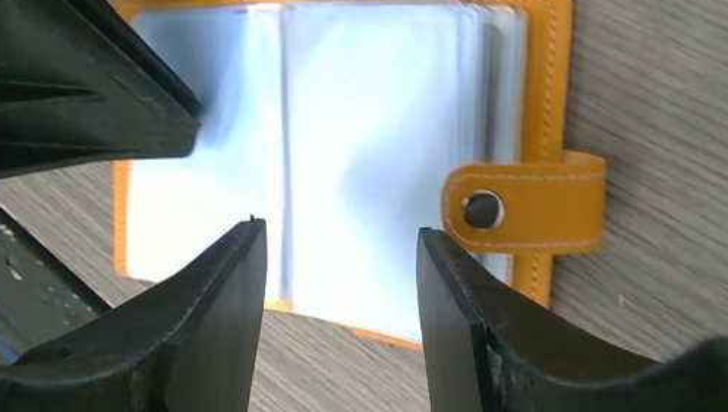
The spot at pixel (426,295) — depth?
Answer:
5.0 inches.
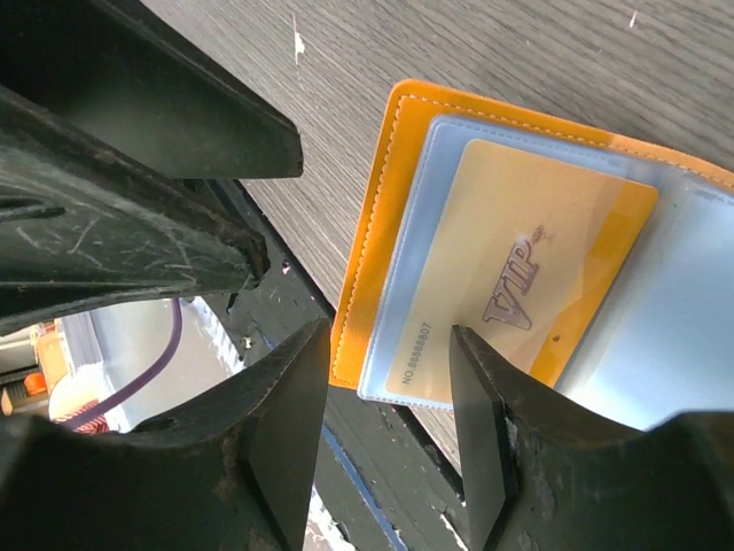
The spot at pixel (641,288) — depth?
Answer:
5.2 inches.
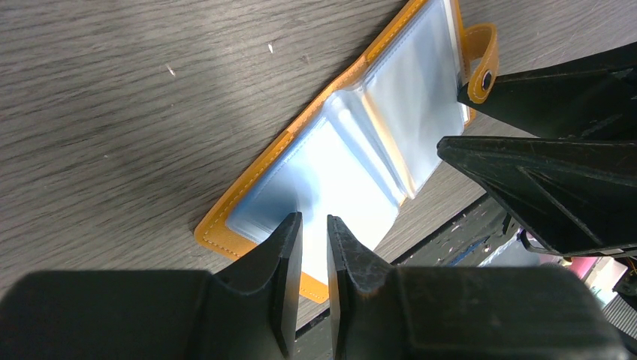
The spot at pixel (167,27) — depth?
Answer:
3.7 inches.
